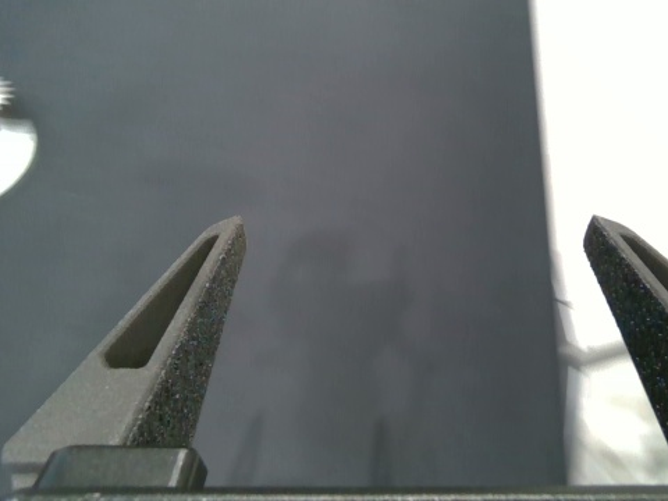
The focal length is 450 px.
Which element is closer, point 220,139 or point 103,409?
point 103,409

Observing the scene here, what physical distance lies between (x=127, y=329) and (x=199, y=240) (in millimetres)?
31

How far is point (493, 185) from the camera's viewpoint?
48.6 cm

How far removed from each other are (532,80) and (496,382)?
386 mm

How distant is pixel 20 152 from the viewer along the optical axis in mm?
424

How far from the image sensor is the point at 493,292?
0.44 meters

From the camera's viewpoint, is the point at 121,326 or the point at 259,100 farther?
the point at 259,100

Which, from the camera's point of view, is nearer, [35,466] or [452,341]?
[35,466]

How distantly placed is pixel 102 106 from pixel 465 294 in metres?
0.40

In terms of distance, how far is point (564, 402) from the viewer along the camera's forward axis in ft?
1.33

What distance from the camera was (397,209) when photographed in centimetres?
45.9

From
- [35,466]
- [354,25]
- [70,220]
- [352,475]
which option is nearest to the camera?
[35,466]

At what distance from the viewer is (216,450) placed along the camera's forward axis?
35.8cm

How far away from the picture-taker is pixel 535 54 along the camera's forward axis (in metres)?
0.57

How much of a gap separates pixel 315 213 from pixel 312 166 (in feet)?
0.18

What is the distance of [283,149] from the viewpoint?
46.8 cm

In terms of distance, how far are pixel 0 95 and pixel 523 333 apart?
21.07 inches

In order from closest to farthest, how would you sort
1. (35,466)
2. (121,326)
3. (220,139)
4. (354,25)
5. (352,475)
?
(35,466), (121,326), (352,475), (220,139), (354,25)

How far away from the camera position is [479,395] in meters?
0.40

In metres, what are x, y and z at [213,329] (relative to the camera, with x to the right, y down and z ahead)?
(-0.027, 0.018, 0.104)

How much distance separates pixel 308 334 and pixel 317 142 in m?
0.20

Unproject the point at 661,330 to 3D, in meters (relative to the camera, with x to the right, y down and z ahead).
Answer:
(0.066, 0.016, 0.085)

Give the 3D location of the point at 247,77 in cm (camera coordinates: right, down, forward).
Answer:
(-9.3, -18.7, 49.7)
